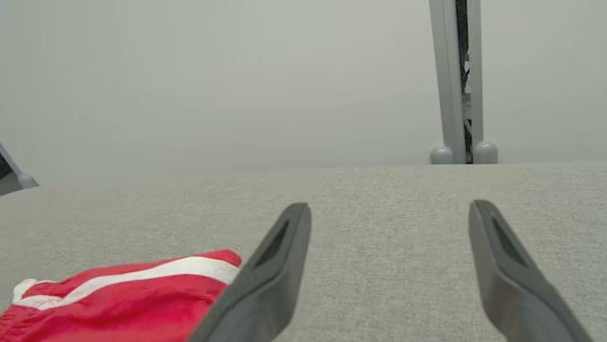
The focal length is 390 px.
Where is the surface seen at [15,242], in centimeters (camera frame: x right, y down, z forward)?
(-27.2, 6.9, 42.8)

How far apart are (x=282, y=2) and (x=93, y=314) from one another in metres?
0.508

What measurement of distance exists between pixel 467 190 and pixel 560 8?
0.349 meters

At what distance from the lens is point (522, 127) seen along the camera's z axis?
22.34 inches

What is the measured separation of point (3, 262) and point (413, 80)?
51.9 centimetres

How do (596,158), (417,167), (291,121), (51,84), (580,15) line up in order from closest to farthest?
1. (417,167)
2. (580,15)
3. (596,158)
4. (291,121)
5. (51,84)

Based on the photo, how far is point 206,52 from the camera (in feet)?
2.275

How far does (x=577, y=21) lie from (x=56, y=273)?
2.076 ft

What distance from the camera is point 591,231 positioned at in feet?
0.725

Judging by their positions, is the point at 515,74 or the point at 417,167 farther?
the point at 515,74

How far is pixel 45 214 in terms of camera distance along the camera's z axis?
481 millimetres

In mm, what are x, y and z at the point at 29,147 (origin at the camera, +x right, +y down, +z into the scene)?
(-597, -50, 989)

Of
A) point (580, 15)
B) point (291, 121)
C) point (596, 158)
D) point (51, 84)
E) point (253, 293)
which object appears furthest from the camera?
point (51, 84)

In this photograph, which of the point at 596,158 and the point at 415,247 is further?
the point at 596,158

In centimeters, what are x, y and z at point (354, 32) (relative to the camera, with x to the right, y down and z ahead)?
(7.5, -20.6, 58.3)

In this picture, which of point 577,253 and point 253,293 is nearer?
point 253,293

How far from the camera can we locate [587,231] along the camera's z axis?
0.728ft

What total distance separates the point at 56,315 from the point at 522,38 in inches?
22.57

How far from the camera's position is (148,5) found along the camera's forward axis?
686 mm

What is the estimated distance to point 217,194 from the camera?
41.2cm

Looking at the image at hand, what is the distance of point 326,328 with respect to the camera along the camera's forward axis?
0.216 metres

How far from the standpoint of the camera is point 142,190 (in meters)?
0.475

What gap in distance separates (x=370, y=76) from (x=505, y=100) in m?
0.214
